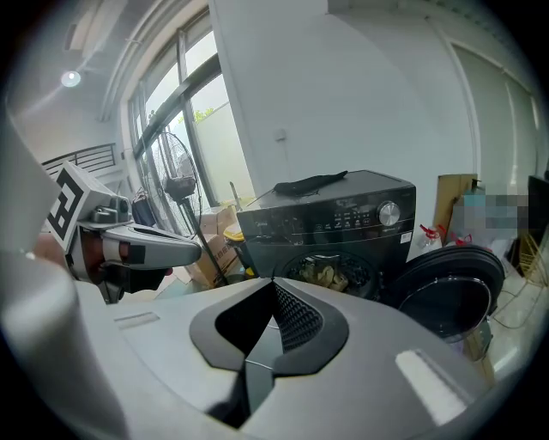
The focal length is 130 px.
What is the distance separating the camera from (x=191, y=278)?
4.510ft

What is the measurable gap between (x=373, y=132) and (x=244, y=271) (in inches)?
68.10

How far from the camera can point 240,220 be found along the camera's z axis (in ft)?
1.533

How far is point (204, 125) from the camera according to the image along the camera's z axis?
145.1cm

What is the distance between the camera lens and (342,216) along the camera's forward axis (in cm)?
32.5

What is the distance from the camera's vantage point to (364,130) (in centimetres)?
72.8

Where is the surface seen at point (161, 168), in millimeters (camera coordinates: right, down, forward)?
(-2255, -948, 2010)

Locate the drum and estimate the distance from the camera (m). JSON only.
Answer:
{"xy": [330, 273], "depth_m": 0.699}

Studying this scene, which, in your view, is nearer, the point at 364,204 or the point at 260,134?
the point at 364,204

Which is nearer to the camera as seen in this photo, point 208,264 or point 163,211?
point 208,264

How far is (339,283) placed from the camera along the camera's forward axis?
0.662 meters

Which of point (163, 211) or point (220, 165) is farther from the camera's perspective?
point (163, 211)

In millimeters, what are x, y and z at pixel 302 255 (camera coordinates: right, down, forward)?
(93, 135, 421)

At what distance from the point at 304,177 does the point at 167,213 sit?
3067 millimetres

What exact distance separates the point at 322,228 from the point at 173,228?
132.99 inches

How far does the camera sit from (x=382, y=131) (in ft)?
2.243

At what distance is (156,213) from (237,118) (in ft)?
9.829

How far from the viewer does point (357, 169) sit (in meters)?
0.863
